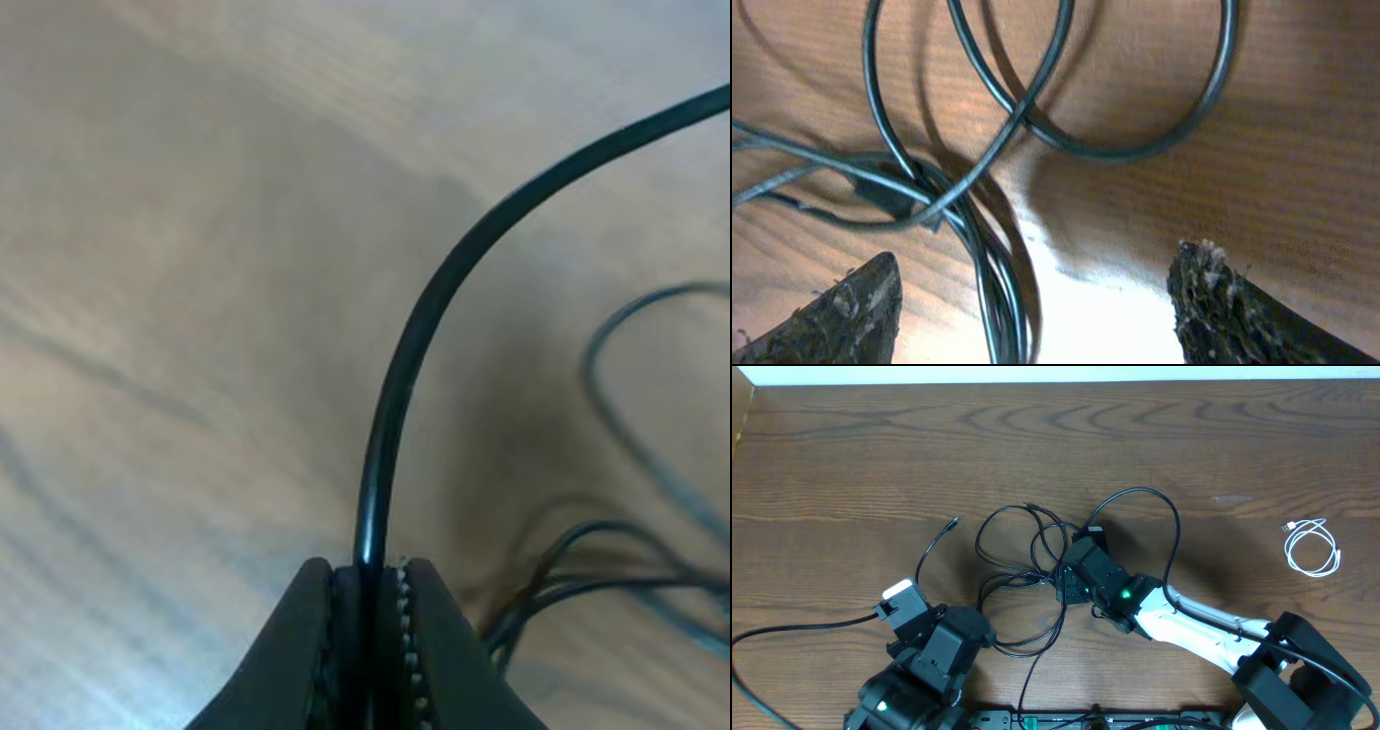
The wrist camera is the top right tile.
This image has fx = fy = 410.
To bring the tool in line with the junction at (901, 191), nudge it left.
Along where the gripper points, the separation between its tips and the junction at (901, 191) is 6.2 cm.
